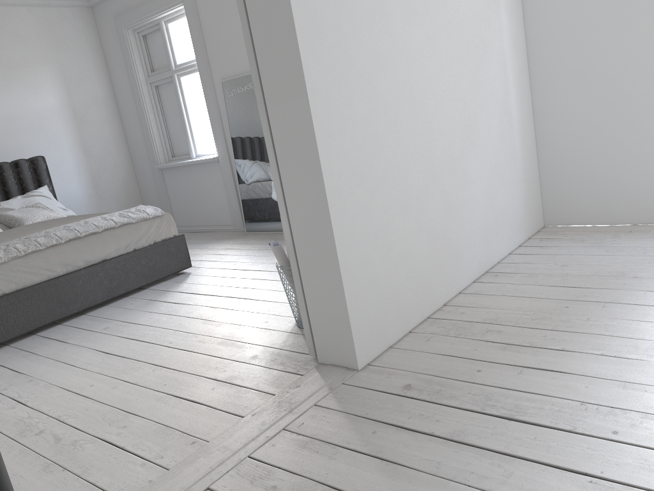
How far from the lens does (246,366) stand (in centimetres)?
262

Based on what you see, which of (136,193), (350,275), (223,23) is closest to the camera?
(350,275)

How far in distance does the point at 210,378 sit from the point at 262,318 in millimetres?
702

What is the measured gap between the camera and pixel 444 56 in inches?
115

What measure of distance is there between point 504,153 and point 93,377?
2.66m

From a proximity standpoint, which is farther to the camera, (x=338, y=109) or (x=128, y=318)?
(x=128, y=318)

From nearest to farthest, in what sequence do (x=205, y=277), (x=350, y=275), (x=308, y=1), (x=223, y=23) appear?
(x=308, y=1)
(x=350, y=275)
(x=205, y=277)
(x=223, y=23)

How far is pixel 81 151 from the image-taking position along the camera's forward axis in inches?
258

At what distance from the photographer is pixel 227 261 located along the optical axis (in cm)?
480

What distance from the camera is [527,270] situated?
3198mm

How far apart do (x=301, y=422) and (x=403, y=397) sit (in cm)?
39

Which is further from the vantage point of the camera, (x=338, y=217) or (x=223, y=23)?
(x=223, y=23)

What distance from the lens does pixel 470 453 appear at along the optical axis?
1704 mm

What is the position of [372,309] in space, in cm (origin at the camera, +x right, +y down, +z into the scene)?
(20, 29, 244)

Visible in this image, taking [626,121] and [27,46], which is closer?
[626,121]

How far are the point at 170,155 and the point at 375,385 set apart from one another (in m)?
5.18

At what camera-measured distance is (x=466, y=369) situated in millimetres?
2210

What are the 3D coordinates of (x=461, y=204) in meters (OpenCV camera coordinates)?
(0.73, -0.21, 3.07)

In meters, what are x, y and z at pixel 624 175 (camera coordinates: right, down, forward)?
(1.90, -0.43, 3.62)

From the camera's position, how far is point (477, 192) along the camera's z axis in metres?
3.21

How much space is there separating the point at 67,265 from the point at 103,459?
217 cm

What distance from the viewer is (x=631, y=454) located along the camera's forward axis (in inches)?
61.6

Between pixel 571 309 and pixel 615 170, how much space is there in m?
1.51
